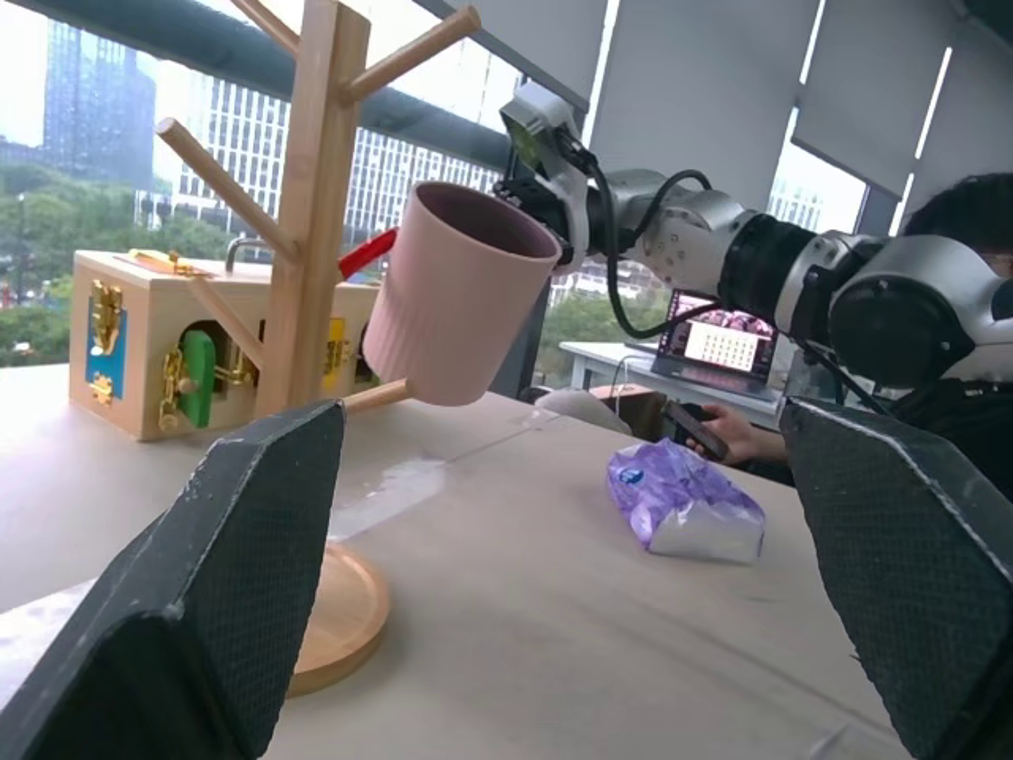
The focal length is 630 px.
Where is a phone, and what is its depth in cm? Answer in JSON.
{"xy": [716, 447], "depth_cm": 78.7}
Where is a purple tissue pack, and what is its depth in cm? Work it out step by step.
Position in the image: (681, 505)
Opposite edges: (612, 491), (760, 508)
Apparent size = sqrt((760 - 612)^2 + (508 - 491)^2) = 149 px
Physical size: about 11.4 cm
Depth = focal length * physical size / apparent size = 630 * 11.4 / 149 = 48.2 cm
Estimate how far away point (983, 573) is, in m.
0.060
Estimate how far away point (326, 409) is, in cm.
8.9
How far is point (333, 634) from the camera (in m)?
0.292
